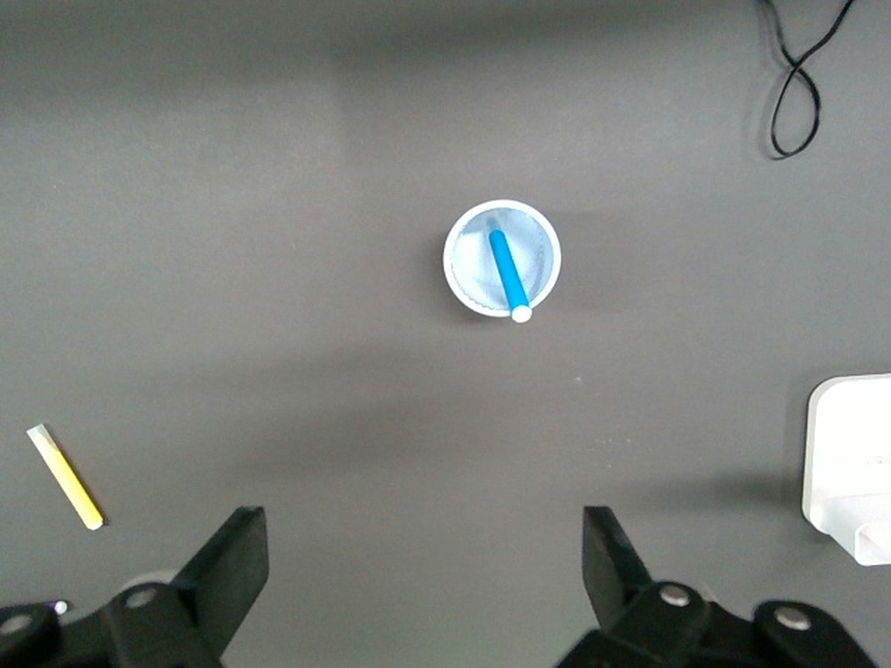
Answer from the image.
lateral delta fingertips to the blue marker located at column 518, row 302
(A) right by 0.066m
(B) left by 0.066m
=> (A)
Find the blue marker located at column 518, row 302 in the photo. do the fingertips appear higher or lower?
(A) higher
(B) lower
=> (B)
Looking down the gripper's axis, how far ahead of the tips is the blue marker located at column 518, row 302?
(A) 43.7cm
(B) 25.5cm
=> (B)
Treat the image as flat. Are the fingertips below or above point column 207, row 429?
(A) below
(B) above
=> (A)
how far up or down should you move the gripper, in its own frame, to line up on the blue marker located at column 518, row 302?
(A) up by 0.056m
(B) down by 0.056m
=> (A)
